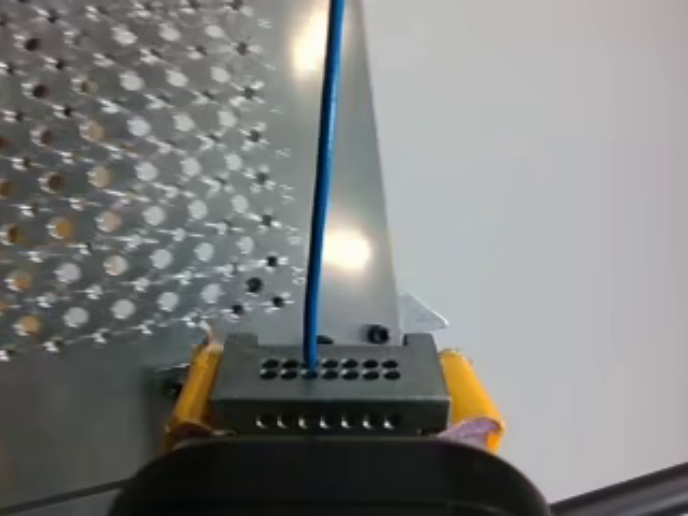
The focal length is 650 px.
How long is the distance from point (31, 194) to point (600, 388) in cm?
34.3

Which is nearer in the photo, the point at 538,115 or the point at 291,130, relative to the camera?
the point at 291,130

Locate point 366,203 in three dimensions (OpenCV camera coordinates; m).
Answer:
(0.011, -0.027, 0.323)

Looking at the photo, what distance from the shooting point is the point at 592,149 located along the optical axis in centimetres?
39.7

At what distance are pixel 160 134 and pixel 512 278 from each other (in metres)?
0.216

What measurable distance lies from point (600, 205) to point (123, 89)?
0.924 feet

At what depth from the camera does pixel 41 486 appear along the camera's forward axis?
0.282 metres

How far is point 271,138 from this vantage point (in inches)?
12.13

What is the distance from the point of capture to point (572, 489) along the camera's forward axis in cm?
41.2

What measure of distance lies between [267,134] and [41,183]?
103mm

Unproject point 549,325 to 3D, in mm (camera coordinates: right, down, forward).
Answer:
(124, 41, 396)

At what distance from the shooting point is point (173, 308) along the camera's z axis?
11.68 inches

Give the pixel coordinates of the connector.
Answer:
[332,407]

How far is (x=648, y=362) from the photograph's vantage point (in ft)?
1.381

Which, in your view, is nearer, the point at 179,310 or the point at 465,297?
the point at 179,310

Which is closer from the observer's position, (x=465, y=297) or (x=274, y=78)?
(x=274, y=78)

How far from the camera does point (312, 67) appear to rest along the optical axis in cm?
31.3

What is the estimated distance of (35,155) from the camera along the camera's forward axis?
0.911 feet
